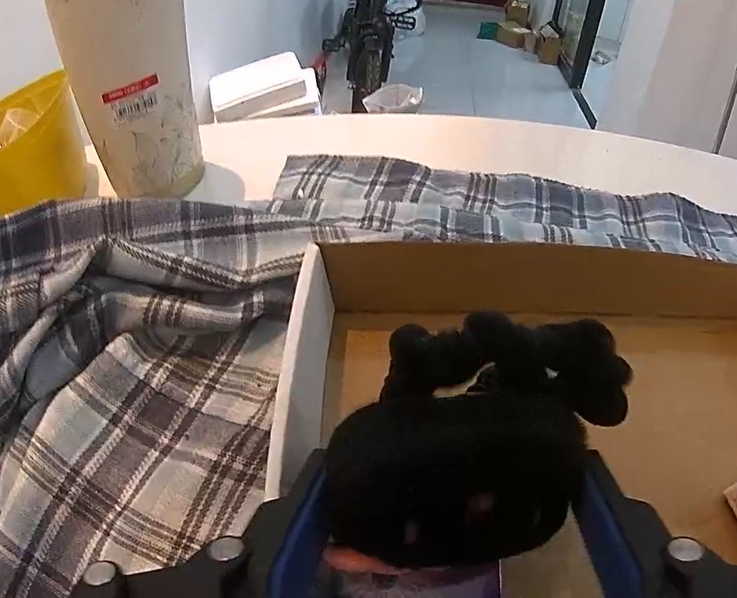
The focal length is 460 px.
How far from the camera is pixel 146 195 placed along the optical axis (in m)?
0.261

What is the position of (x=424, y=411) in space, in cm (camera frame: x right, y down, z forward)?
(1.2, 2.4, 9.8)

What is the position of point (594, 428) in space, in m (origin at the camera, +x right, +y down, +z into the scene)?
(0.086, 0.050, 0.158)

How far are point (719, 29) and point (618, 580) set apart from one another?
149.0 cm

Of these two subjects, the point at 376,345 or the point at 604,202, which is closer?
the point at 376,345

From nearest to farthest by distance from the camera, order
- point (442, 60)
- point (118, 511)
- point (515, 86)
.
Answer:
point (118, 511)
point (515, 86)
point (442, 60)

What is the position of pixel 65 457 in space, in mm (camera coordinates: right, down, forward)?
(-127, 59, 151)

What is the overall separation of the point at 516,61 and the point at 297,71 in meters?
1.806

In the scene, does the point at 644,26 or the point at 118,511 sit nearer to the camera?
the point at 118,511

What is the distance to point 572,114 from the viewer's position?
1.922 m

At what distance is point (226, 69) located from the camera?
123.7cm

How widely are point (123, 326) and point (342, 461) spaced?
138mm

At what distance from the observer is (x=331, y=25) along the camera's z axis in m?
2.297

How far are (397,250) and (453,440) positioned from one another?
94 mm

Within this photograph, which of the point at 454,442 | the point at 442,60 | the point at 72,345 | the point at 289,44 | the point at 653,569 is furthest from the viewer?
the point at 442,60

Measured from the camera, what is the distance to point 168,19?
201 mm

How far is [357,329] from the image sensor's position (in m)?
0.191

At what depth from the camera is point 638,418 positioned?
0.522 ft

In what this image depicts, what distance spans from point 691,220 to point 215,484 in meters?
0.308

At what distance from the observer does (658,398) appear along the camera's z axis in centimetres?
16.4

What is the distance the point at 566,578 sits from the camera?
0.124 m

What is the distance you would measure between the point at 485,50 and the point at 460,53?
0.189 m

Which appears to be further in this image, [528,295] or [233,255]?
[233,255]
